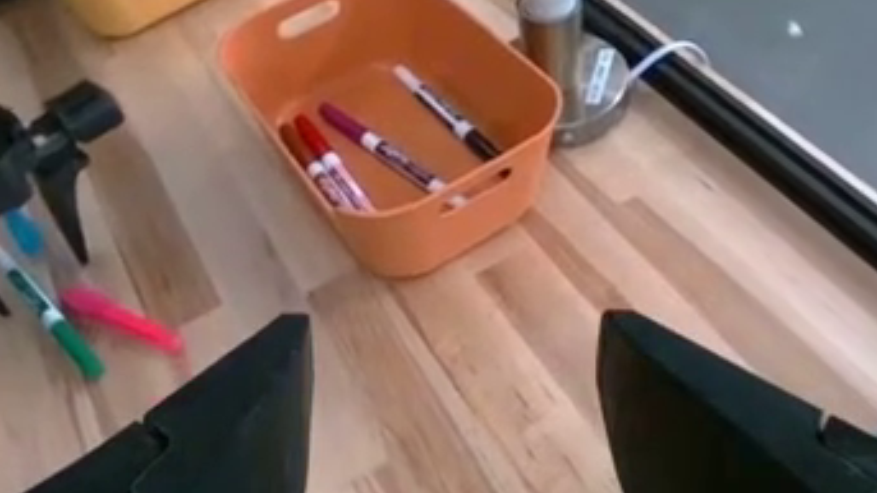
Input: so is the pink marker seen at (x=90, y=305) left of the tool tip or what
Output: Yes
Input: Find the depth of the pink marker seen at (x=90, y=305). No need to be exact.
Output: Around 20 inches
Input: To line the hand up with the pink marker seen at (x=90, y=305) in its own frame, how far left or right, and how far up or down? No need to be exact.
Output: 7 inches left, 7 inches down
